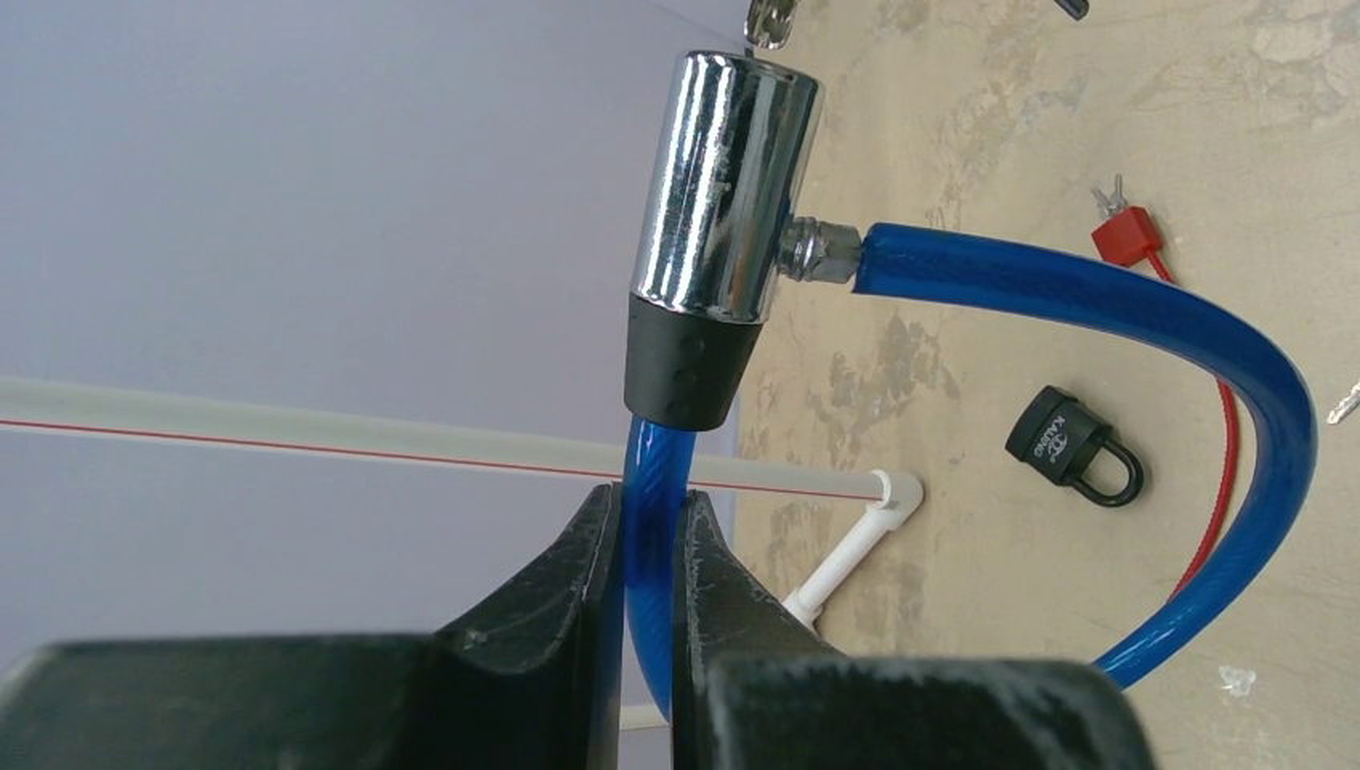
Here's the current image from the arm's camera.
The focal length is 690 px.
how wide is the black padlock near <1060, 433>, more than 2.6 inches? No
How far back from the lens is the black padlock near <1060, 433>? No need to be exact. 18 inches
